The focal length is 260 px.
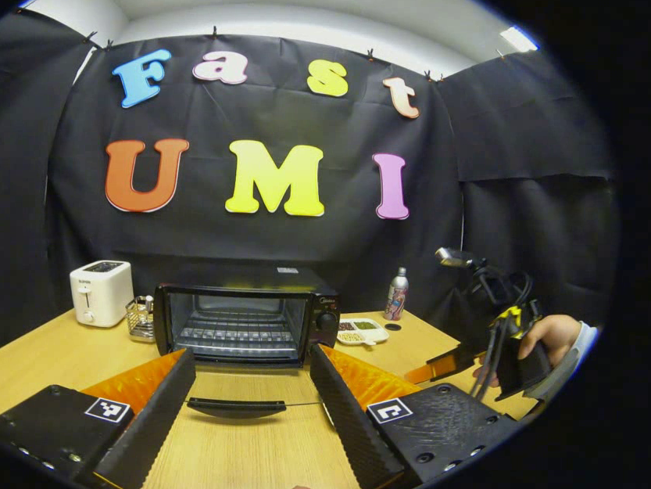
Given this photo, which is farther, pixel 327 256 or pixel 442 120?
pixel 442 120

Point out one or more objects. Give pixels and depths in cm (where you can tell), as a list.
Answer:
- door handle (237,407): 22.9 cm
- black electric oven (245,321): 53.0 cm
- small wire holder (141,318)
- white toaster (100,292): 36.7 cm

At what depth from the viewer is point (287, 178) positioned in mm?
798

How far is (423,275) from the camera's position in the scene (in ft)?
3.15

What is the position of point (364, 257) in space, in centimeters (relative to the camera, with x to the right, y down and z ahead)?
(14.4, 5.4, 90.4)

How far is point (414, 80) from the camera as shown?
97.5 cm

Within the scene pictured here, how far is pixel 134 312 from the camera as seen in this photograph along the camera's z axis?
1.273ft

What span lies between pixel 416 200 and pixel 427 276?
34.0cm

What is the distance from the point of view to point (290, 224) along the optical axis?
0.81 meters

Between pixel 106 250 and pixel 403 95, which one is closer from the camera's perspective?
pixel 106 250

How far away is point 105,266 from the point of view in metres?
0.45

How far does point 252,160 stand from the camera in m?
0.75

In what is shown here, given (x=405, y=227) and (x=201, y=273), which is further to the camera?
(x=405, y=227)

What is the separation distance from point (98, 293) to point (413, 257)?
1020mm

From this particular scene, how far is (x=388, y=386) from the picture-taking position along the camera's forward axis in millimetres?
96

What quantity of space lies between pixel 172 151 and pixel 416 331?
3.155ft

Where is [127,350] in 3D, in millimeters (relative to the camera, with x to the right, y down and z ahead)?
(-377, 251, 341)

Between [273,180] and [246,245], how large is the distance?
0.26 m
